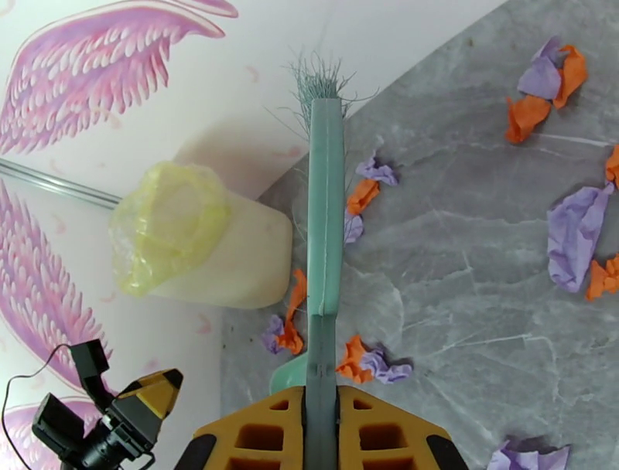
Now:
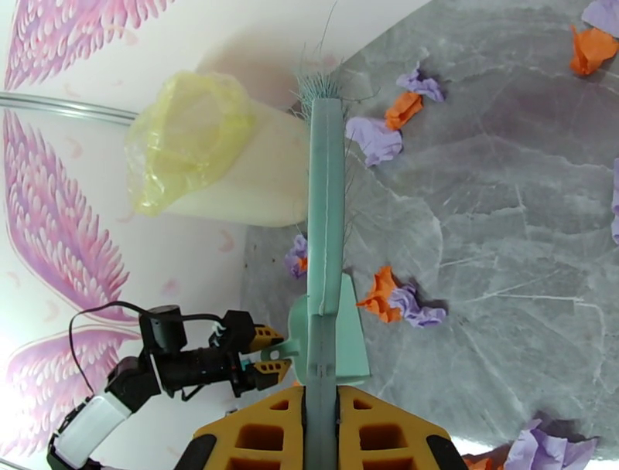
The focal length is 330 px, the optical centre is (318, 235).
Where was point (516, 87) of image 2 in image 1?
[459, 164]
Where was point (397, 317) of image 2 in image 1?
[369, 377]
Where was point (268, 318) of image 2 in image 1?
[249, 392]
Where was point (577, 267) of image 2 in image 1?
[522, 309]
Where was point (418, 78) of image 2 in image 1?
[375, 166]
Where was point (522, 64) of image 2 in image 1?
[465, 142]
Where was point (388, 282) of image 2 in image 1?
[358, 349]
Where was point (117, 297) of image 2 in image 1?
hidden
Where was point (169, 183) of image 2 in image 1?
[156, 267]
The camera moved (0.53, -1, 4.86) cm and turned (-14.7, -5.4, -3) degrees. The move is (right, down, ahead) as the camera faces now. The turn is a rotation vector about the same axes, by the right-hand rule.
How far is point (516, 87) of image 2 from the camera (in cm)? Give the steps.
Same point in image 1: (459, 164)
Lens distortion: too large to triangulate
Depth by eye ≈ 24.6 cm
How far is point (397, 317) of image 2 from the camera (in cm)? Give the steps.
Same point in image 1: (369, 377)
Lens distortion: too large to triangulate
Depth by eye ≈ 33.5 cm
